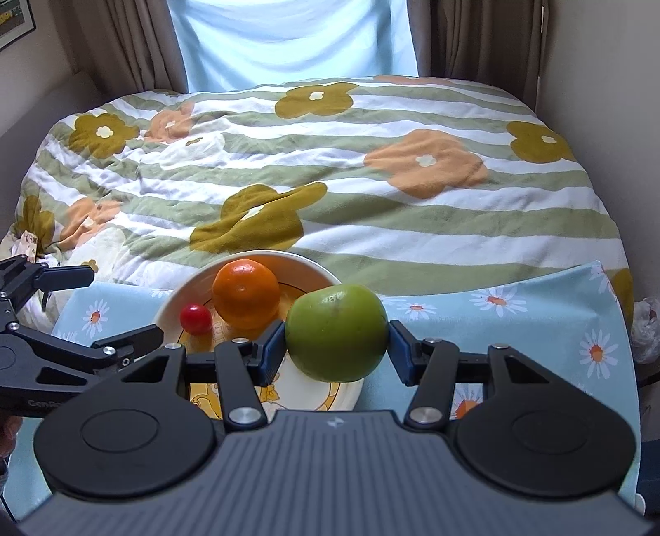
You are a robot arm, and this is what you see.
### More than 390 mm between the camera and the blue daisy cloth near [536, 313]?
No

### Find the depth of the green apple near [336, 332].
Relative to the camera, the green apple near [336, 332] sits at a depth of 118 mm.

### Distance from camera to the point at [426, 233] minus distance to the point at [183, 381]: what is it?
The distance from the camera to the point at [426, 233] exceeds that to the point at [183, 381] by 480 mm.

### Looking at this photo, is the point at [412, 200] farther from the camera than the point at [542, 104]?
No

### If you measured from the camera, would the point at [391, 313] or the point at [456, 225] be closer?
Of the point at [456, 225] and the point at [391, 313], the one nearer the lens is the point at [391, 313].

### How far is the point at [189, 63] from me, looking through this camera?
Along the camera's viewing axis, the point at [189, 63] is 1224 mm out.

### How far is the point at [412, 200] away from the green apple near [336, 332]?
Measured point to point, the point at [412, 200] and the green apple near [336, 332] are 527 mm apart.

